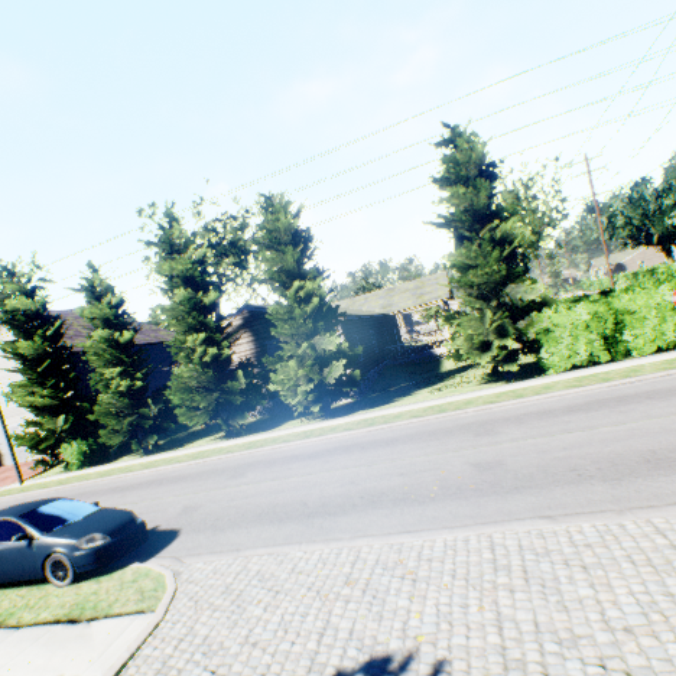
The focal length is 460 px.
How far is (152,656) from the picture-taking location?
5824 mm

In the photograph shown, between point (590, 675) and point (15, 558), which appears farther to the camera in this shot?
point (15, 558)

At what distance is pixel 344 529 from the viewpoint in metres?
8.48

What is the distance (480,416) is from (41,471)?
2744cm

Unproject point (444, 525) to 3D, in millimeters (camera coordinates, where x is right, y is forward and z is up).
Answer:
(1811, 7692, -3233)

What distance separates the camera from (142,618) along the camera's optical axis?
6.76m

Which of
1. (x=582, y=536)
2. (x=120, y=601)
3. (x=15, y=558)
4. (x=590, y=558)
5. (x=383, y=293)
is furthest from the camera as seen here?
(x=383, y=293)

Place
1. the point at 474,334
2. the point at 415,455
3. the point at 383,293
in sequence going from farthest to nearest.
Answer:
the point at 383,293, the point at 474,334, the point at 415,455

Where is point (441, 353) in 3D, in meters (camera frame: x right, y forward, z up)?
(8.34, 37.76, -1.43)

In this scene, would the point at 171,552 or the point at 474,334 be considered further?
the point at 474,334

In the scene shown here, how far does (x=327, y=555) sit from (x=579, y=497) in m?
4.31

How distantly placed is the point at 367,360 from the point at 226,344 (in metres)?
9.85

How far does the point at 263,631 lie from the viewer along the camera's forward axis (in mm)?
5771

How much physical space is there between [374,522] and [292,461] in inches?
274

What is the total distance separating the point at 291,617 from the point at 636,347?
1676 centimetres

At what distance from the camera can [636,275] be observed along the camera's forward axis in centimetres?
7155

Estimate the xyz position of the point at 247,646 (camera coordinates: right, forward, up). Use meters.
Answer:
(-1.16, 5.55, -3.96)

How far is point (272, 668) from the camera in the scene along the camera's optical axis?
16.6 ft

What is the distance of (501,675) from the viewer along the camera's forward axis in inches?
166

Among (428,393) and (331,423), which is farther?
(428,393)

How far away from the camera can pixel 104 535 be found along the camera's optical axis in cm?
911

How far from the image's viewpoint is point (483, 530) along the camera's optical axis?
23.4 feet

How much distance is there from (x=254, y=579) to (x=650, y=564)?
5588 millimetres
